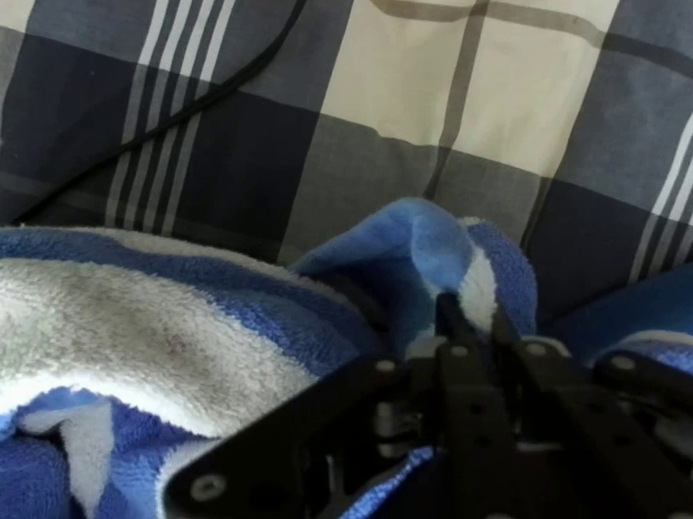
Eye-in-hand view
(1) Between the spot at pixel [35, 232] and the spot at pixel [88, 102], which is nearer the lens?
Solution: the spot at pixel [35, 232]
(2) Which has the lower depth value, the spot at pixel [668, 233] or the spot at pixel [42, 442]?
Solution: the spot at pixel [42, 442]
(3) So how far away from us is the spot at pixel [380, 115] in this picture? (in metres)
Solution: roughly 0.290 m
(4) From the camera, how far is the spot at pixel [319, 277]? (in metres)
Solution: roughly 0.231 m
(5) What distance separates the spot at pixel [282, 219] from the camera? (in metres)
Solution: roughly 0.296 m
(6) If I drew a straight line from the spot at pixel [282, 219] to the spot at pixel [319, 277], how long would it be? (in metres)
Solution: roughly 0.076 m
